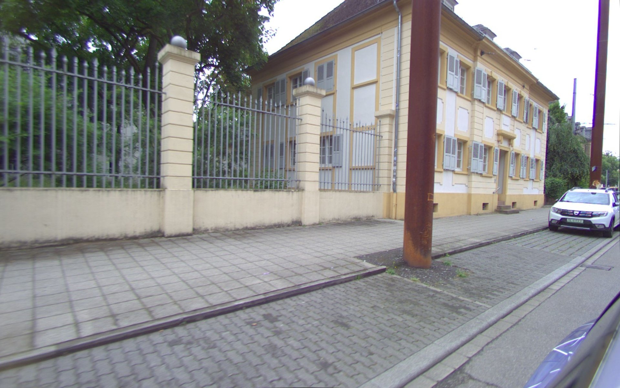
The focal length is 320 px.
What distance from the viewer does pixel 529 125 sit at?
771 inches

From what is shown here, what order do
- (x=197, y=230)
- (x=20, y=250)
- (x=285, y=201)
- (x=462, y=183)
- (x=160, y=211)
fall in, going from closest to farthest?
(x=20, y=250), (x=160, y=211), (x=197, y=230), (x=285, y=201), (x=462, y=183)

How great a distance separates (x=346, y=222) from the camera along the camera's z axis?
10011mm

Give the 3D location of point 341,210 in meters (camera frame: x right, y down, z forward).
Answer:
(1.13, 0.63, 10.25)

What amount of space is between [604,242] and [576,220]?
1.75 m

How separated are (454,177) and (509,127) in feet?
19.9

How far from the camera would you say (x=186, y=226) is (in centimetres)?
691

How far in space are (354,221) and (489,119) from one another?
975 centimetres

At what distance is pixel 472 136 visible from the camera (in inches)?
568

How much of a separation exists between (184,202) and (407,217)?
457 centimetres

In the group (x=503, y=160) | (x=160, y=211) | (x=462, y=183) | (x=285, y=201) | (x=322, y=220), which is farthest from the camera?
(x=503, y=160)

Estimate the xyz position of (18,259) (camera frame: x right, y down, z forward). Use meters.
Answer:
(-4.27, 0.98, 4.76)

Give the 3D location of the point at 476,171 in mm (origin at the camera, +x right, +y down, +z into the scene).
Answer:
(7716, -799, 14519)

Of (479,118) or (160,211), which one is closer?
(160,211)

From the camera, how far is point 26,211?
5.32 meters

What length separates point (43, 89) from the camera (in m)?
5.58

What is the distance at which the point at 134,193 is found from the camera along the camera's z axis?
6.36 metres

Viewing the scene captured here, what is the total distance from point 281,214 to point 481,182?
1083 centimetres

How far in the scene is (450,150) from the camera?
13.0 meters

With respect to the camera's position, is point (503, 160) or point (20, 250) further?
point (503, 160)

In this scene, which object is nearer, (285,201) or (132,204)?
(132,204)

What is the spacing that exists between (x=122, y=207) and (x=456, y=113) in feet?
41.4

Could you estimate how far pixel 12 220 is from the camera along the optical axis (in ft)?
17.1
